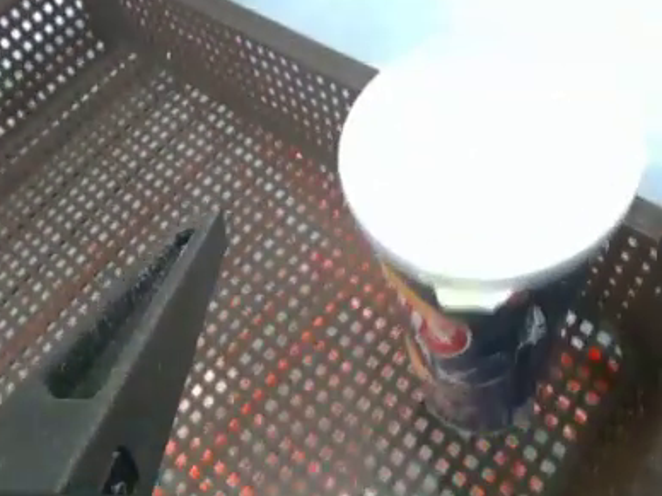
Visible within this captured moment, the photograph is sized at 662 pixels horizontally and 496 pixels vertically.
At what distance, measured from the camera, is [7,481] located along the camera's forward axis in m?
0.071

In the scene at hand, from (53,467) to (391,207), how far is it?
0.095m

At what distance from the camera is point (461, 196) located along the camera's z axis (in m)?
0.138

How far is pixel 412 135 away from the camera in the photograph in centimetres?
15.2

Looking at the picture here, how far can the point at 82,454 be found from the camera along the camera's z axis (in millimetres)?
75

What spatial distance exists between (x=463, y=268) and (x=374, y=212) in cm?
2.8

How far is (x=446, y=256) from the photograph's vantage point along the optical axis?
0.434ft

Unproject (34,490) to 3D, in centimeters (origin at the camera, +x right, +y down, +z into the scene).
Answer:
(-3.5, 2.9, 7.0)

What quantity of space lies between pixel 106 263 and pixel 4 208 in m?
0.102

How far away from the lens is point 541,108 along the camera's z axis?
0.468 feet

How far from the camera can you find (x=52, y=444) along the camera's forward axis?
0.076m

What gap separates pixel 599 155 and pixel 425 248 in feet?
0.160

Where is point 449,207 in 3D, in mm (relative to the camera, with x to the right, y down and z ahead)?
(30, -10, 138)

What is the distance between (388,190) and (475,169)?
23mm

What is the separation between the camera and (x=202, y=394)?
347 mm

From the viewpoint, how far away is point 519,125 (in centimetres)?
14.2

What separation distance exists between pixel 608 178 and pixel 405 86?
0.208ft

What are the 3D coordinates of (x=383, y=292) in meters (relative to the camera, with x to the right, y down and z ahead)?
(0.033, 0.027, 0.343)
